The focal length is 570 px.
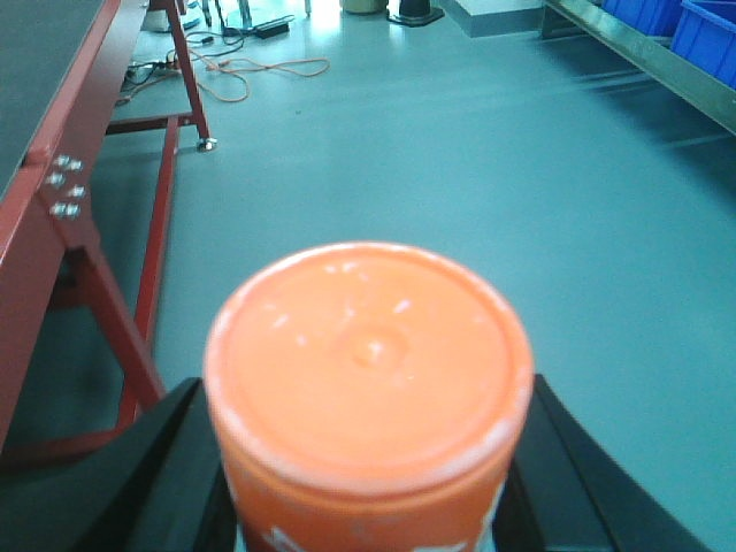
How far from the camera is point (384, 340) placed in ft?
0.303

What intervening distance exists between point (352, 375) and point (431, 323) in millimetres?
16

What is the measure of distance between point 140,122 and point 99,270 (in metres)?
1.364

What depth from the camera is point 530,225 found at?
175.4 cm

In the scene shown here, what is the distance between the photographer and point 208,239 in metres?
1.751

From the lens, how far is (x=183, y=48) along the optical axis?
190.7 centimetres

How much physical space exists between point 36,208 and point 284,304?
68.8 centimetres

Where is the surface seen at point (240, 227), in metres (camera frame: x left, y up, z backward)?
(0.365, 0.073, -1.793)

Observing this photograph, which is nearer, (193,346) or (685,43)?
(193,346)

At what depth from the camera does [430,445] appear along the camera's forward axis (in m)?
0.079

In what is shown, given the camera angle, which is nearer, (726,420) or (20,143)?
(20,143)

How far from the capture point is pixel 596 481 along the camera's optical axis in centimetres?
8.4

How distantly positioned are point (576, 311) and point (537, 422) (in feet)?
4.945

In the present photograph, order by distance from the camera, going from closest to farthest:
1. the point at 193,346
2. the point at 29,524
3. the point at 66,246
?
1. the point at 29,524
2. the point at 66,246
3. the point at 193,346

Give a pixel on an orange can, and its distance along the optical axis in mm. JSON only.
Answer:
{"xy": [368, 346], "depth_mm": 92}

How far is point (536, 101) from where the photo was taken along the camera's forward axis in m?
2.311

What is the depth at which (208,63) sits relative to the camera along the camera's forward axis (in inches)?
106.06

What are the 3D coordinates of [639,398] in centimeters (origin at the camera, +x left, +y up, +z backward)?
(-64.7, -33.9, -130.2)
